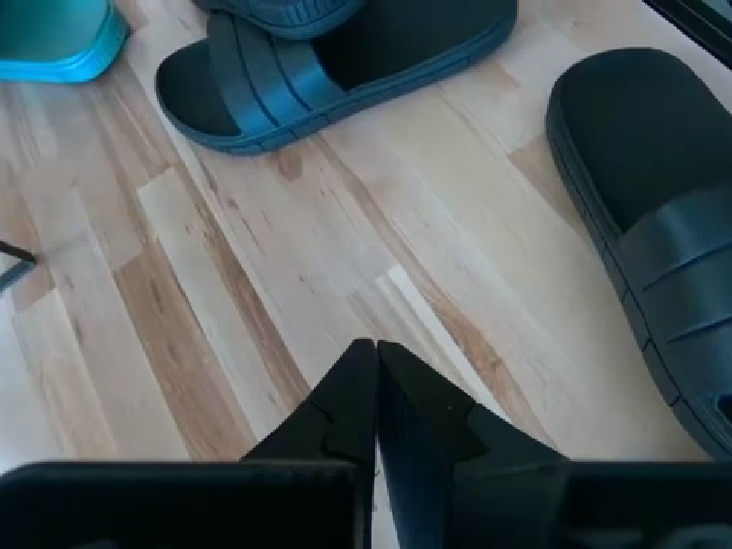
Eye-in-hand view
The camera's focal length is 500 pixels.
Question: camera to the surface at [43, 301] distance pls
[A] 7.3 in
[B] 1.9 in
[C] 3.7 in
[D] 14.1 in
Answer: [D]

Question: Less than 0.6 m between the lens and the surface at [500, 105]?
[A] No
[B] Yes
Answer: [B]

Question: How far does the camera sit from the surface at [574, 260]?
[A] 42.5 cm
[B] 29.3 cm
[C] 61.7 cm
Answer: [B]

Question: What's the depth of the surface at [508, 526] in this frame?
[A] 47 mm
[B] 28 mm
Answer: [A]

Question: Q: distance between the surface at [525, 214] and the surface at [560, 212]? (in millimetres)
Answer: 20 mm

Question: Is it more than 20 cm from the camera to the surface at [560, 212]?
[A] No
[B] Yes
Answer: [B]

